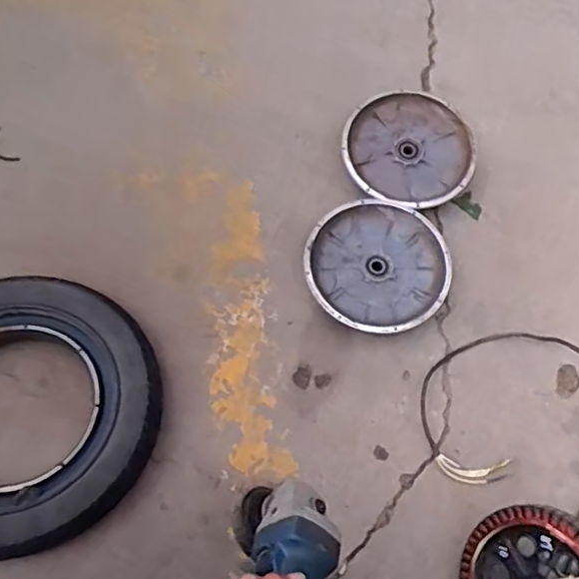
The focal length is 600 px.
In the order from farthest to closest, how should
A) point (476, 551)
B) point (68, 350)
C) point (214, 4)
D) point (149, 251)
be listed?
1. point (214, 4)
2. point (149, 251)
3. point (68, 350)
4. point (476, 551)

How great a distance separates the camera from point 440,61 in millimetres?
1102

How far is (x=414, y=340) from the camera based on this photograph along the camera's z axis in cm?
86.1

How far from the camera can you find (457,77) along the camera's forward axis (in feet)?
3.559

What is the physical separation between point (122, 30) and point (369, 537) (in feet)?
3.342

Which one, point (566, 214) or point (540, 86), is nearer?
point (566, 214)

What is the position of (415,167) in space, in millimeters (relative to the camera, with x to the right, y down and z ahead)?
(206, -198, 974)

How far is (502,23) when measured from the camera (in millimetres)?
1160

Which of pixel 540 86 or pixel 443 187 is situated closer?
pixel 443 187

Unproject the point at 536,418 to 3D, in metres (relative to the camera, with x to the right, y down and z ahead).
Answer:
(0.353, 0.184, 0.821)

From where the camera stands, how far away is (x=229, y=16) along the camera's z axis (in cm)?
118.3

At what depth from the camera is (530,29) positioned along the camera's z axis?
1.155m

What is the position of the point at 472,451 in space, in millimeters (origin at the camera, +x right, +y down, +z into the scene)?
(253, 224, 797)

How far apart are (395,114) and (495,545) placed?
67.5 centimetres

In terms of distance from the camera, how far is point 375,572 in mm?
726

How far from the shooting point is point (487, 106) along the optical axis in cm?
105.6

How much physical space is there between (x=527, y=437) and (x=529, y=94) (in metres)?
0.632

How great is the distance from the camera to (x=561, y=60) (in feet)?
3.676

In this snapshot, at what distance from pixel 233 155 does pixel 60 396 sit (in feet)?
1.567

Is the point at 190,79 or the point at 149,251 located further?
the point at 190,79

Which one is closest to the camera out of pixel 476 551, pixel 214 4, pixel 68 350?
pixel 476 551

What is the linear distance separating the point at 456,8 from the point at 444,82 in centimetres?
20.5

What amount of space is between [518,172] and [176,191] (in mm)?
573
